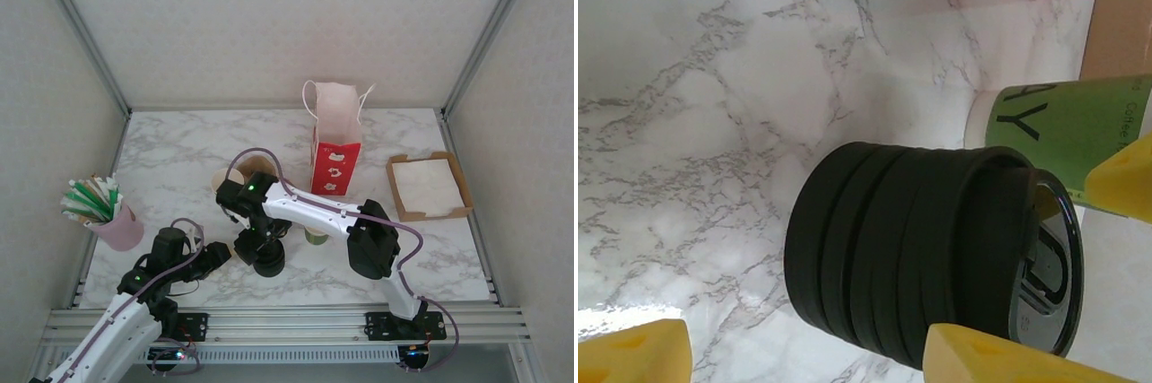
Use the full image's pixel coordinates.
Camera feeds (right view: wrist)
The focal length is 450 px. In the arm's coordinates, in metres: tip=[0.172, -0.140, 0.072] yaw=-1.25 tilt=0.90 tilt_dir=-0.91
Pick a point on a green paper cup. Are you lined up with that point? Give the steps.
Green paper cup: pixel (1064, 126)
Where the gripper would land if lowered vertically: (646, 266)
Gap right in the picture ≈ 0.220 m
Gap up in the picture ≈ 0.032 m
Picture right, in the arm's axes = (cos(yaw), sin(yaw)) = (cos(-1.25), sin(-1.25)) = (0.315, -0.949)
Picture up, in the arm's axes = (-sin(yaw), cos(yaw)) = (0.949, 0.315)
Move = gap right × picture right + gap up × picture up = 0.220 × (0.315, -0.949) + 0.032 × (0.949, 0.315) = (0.100, -0.199) m
New position = tip + move = (0.172, -0.140) + (0.100, -0.199) = (0.272, -0.339) m
Length of the move = √(0.100² + (-0.199)²) = 0.223 m
Lined up (within 0.02 m)? 0.223 ≥ 0.02, so no
